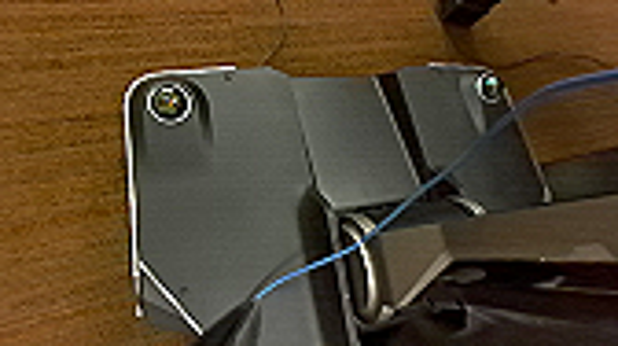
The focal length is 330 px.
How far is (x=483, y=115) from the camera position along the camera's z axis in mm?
588

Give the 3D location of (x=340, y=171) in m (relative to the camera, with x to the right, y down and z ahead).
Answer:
(0.047, -0.003, 0.495)

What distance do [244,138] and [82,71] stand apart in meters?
0.472

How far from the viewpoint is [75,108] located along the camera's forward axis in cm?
66.2

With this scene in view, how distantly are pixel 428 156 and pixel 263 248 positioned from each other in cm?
29.7

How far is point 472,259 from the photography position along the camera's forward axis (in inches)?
10.39

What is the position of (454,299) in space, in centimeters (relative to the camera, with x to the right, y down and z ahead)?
(11.9, 10.4, 27.2)

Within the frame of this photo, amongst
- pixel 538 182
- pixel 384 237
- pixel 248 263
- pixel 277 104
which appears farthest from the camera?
pixel 538 182

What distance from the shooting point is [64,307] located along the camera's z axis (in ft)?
1.952

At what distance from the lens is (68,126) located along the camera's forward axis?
25.70 inches

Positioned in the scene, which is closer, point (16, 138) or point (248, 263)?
point (248, 263)

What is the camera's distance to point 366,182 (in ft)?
1.645

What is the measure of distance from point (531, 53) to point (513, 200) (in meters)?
0.738

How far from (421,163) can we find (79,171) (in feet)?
2.076

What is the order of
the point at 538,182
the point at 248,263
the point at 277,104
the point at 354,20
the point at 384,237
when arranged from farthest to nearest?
the point at 354,20, the point at 538,182, the point at 277,104, the point at 248,263, the point at 384,237

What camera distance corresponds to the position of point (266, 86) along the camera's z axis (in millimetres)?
478

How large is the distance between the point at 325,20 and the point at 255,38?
0.675 ft

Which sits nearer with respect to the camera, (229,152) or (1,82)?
(229,152)

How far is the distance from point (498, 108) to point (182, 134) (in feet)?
1.769

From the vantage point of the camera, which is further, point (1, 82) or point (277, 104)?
point (1, 82)

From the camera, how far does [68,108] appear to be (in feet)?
2.160

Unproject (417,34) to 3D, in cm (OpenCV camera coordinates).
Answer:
(31.0, -39.4, 95.0)

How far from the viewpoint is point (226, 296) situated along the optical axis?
381 mm
